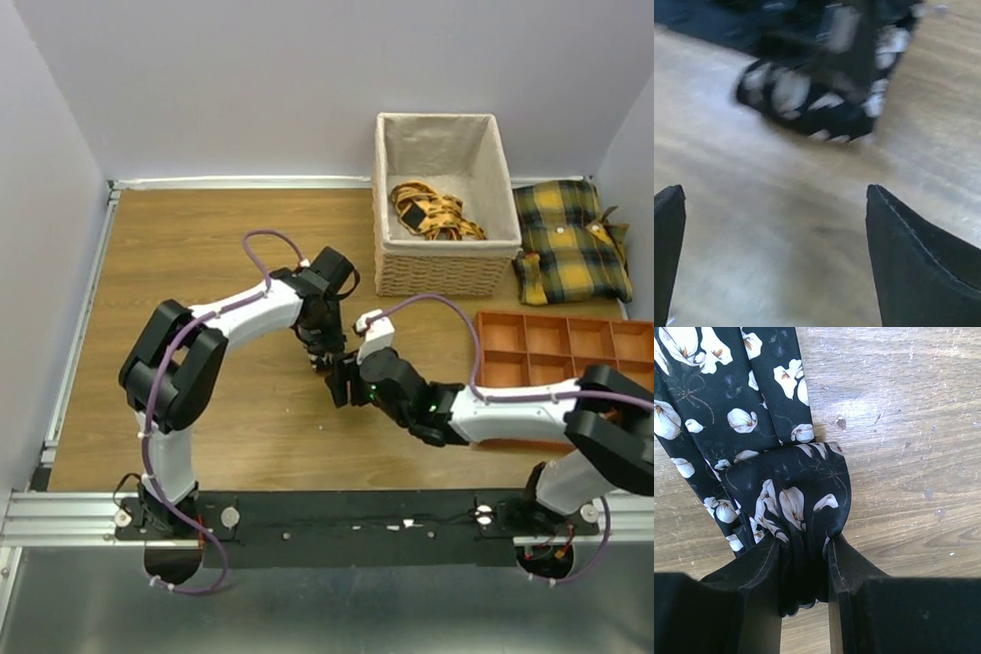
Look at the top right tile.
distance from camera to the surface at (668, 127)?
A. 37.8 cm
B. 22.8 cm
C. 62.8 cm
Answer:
B. 22.8 cm
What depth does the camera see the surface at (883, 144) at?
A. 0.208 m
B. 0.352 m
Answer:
A. 0.208 m
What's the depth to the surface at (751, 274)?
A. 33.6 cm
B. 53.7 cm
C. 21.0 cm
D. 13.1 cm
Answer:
C. 21.0 cm
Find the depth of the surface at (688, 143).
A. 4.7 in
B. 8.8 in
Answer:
B. 8.8 in
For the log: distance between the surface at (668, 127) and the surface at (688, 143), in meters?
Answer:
0.014 m
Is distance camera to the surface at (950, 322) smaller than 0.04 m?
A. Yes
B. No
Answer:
B. No
